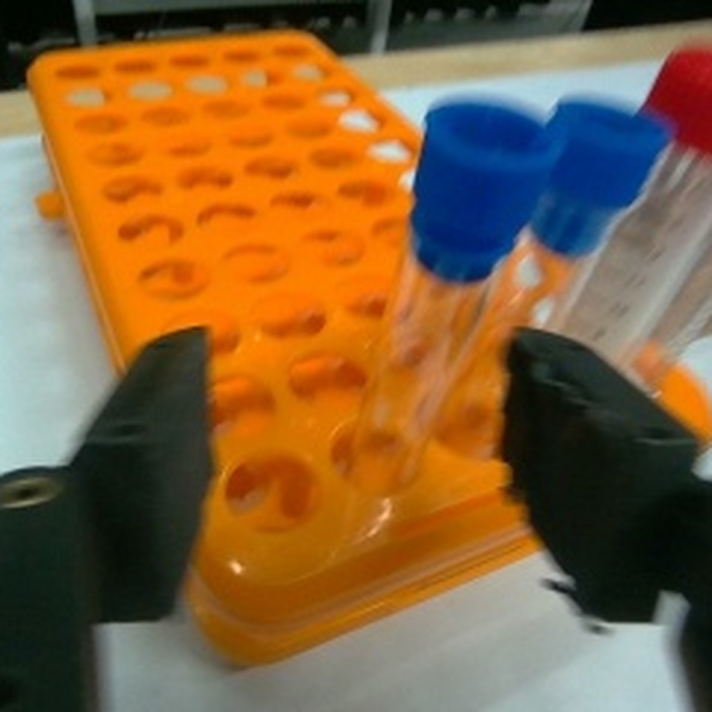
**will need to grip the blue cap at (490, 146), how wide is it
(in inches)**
0.6

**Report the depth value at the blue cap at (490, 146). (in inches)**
3.1

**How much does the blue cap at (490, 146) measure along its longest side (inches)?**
0.9

